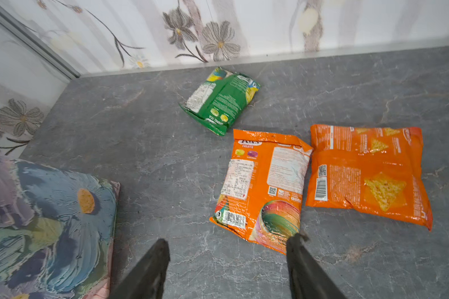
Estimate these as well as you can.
Input: In the horizontal range covered by the orange chip packet at x=370, y=171 and the fruit-sweet packet at x=267, y=188, is the orange chip packet at x=370, y=171 at the left or right end?
Output: right
Input: If someone behind the camera can't find the fruit-sweet packet at x=267, y=188, should I say check to the right or left of the orange chip packet at x=370, y=171?
Output: left
